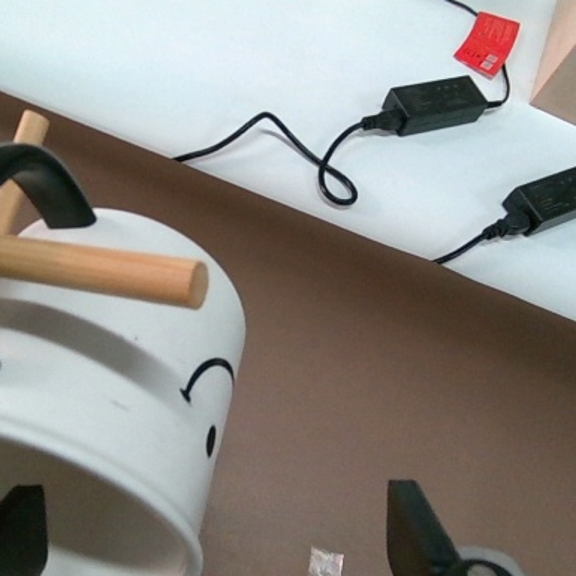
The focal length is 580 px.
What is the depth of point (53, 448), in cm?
11.8
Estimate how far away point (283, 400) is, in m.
0.448
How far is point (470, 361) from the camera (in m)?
0.494
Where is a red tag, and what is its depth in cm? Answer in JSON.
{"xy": [485, 50], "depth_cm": 71.9}
